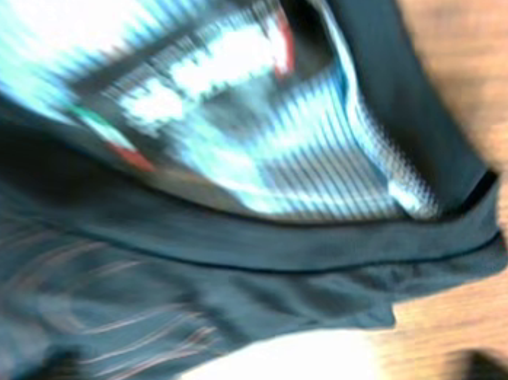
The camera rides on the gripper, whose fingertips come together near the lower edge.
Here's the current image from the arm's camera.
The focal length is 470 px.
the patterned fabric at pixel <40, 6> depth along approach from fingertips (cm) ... 2.8
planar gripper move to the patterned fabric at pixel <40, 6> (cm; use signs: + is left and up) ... (+4.6, +6.7)
